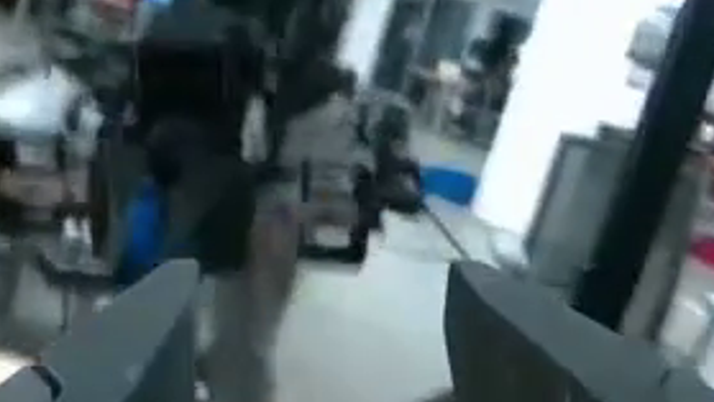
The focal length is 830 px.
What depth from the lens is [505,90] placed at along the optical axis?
16.250 feet

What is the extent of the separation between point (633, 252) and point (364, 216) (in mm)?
390

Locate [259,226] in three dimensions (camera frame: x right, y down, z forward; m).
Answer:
(-0.046, 0.012, 0.382)

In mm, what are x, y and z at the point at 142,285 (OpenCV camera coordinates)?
(-25, 10, 95)

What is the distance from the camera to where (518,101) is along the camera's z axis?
4.946m

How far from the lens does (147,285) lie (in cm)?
9.5

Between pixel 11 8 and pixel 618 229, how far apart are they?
15.420 feet

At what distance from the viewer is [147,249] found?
38.8 cm

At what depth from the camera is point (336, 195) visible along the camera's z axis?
0.400 m

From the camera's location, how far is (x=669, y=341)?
273.3 centimetres

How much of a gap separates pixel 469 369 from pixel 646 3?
5.105 m

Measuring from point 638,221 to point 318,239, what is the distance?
40.1cm

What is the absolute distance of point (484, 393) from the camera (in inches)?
3.70

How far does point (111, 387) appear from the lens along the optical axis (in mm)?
69

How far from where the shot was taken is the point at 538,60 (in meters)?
4.894

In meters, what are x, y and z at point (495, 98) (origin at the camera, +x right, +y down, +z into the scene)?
(0.793, -0.605, 4.962)
